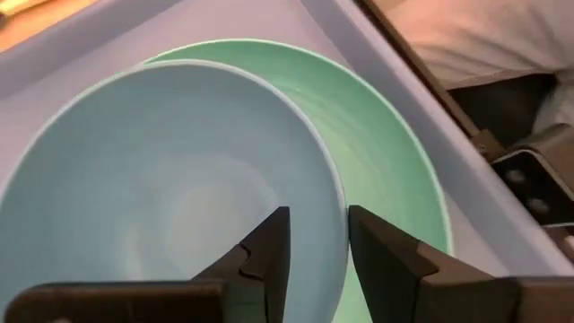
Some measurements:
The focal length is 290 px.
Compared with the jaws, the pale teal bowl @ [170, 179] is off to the left.
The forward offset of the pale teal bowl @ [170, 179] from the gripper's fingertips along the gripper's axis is 37 mm.
